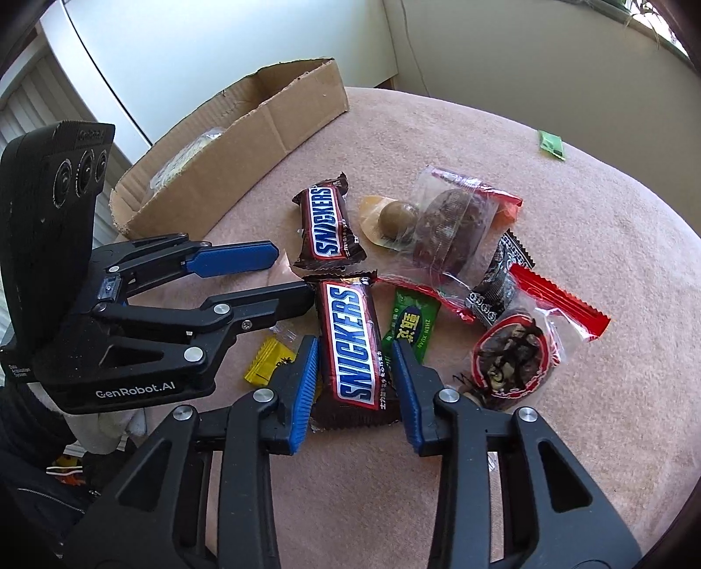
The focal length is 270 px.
Tell me how far it is between point <129, 208> and point <411, 413>. (in millimetres)
=> approx. 352 millimetres
Looking at this photo, is point <495, 159> or point <129, 208> farther from where the picture was taken?
=> point <129, 208>
whats closer to the camera point <159, 391> or point <451, 345>
=> point <159, 391>
